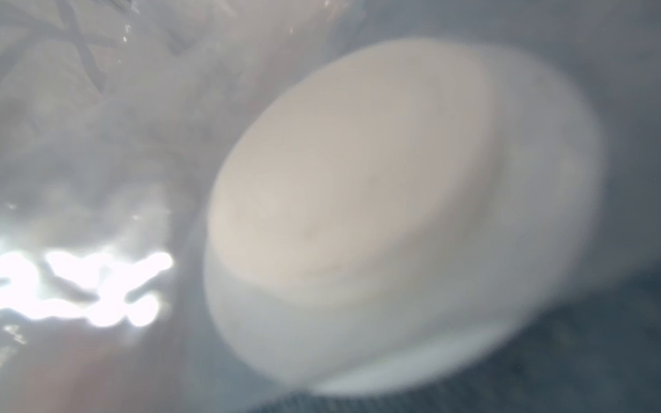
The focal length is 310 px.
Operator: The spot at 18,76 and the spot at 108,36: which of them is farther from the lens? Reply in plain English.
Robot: Looks like the spot at 108,36.
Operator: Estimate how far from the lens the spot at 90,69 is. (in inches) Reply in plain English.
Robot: Its depth is about 16.7 inches.
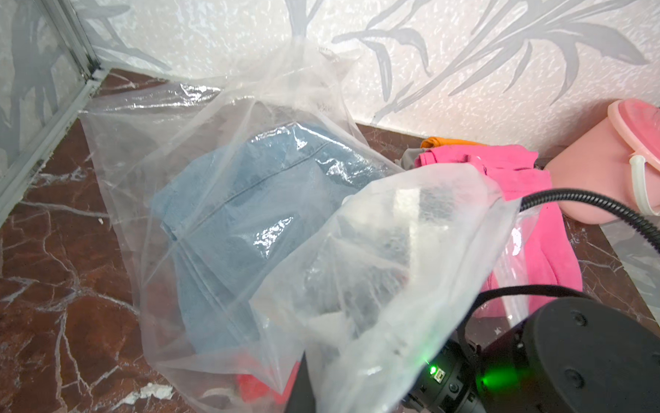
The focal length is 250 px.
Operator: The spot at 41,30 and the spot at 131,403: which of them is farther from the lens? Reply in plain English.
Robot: Looks like the spot at 41,30.
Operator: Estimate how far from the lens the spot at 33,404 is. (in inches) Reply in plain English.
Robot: Its depth is about 8.9 inches.
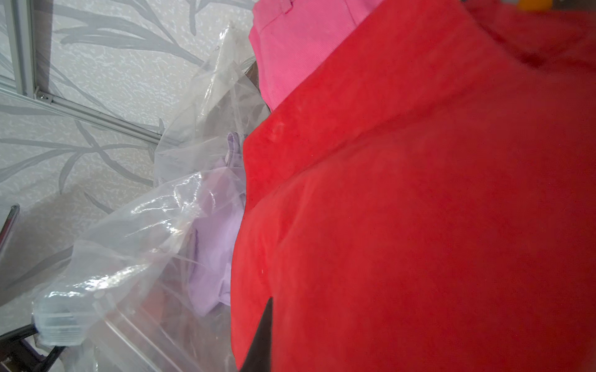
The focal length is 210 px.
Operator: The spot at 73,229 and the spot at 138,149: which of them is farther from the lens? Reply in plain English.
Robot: Looks like the spot at 138,149.
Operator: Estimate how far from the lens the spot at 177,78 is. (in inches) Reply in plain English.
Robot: Its depth is about 23.2 inches.
